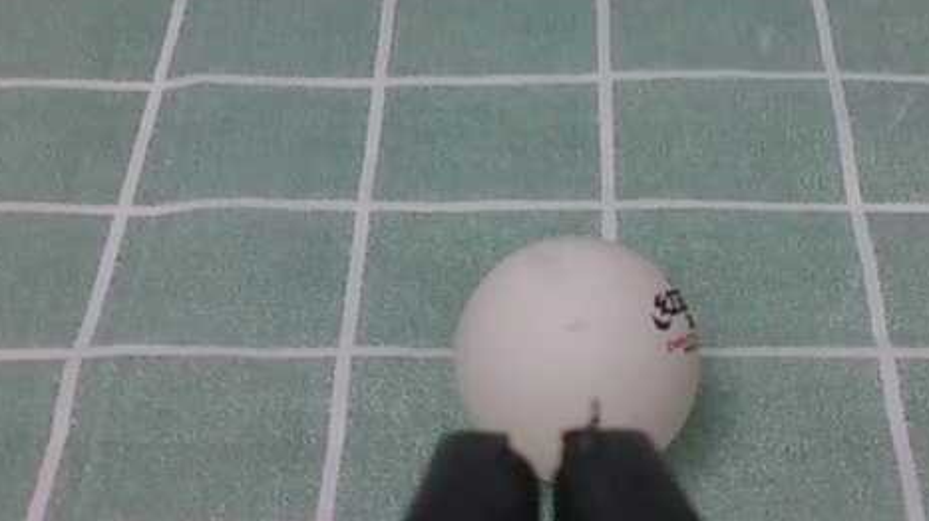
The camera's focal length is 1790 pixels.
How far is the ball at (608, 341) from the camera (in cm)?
27.8
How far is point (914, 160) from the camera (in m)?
0.340
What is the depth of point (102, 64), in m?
0.370
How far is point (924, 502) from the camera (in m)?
0.279
